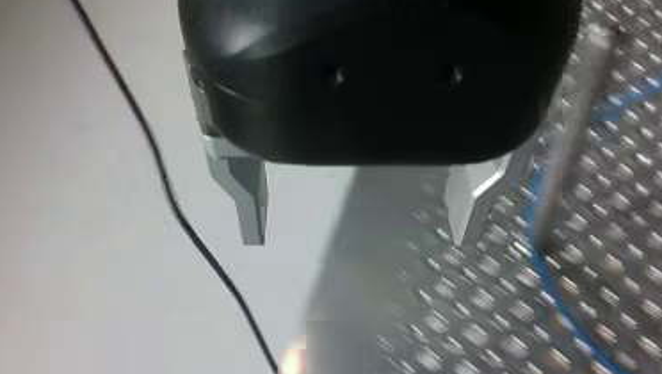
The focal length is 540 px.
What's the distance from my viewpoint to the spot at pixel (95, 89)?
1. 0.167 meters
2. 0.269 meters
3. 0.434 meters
3
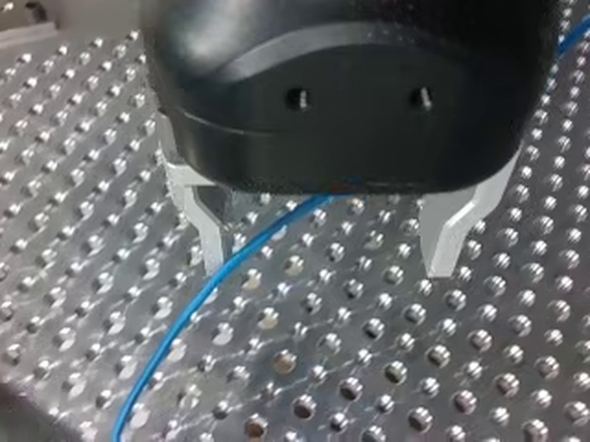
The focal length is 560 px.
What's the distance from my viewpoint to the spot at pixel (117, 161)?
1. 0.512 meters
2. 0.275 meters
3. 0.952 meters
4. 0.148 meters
2
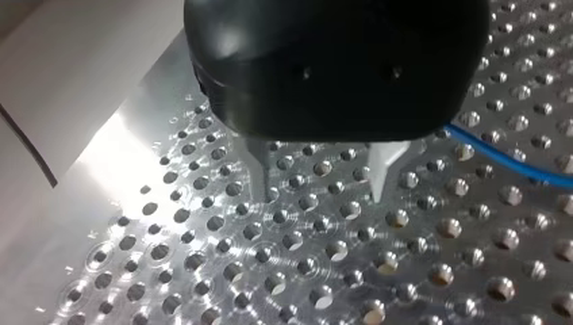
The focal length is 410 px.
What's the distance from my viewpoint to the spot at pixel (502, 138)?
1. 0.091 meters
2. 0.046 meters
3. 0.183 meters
3
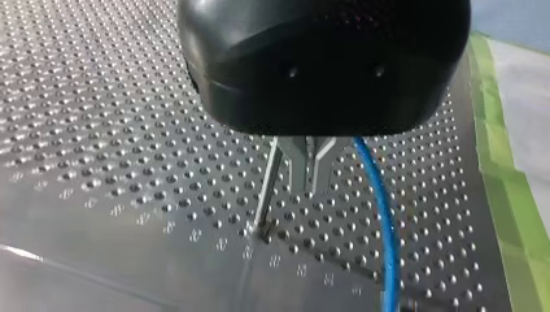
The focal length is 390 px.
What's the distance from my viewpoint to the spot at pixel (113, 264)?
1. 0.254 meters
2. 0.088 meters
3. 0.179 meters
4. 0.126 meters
1
